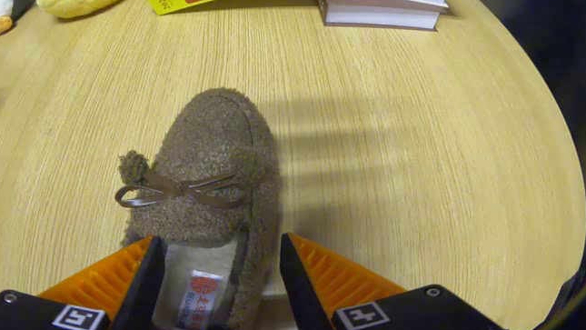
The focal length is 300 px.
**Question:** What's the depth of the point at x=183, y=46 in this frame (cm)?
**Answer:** 29.6

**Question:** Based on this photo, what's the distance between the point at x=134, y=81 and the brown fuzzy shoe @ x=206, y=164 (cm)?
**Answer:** 19.6

